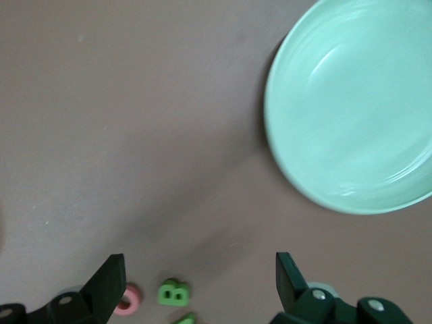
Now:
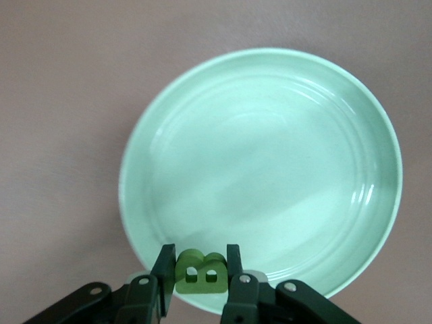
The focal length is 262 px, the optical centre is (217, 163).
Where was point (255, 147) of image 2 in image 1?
[360, 67]
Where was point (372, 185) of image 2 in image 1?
out of view
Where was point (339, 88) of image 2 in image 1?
out of view
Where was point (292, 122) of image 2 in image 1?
[389, 41]
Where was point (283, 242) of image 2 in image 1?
[390, 148]
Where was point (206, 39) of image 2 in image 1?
out of view
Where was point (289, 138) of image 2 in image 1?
[388, 55]
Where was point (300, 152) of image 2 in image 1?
[398, 66]
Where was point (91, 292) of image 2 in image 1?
on the gripper
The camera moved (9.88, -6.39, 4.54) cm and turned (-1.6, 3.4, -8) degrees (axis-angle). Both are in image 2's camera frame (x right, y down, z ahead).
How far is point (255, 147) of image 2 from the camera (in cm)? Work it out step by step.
In image 1: (360, 67)
Lens distortion: small
Without the rotation = (360, 67) rotated by (1.6, -3.4, 8) degrees = (354, 81)
Parallax in x = 354 - 255 = 99 px
Pixels from centre = 354 - 217 = 137 px
Depth = (focal length × move right - pixels from centre × move ahead) / parallax = (262 × 9.88 - 137 × 4.54) / 99 = (2588.56 - 621.98) / 99 = 1966.58 / 99 = 19.9 cm
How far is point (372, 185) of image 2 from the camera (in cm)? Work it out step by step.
In image 1: out of view, so can't triangulate
Depth by eye ≈ 19.4 cm
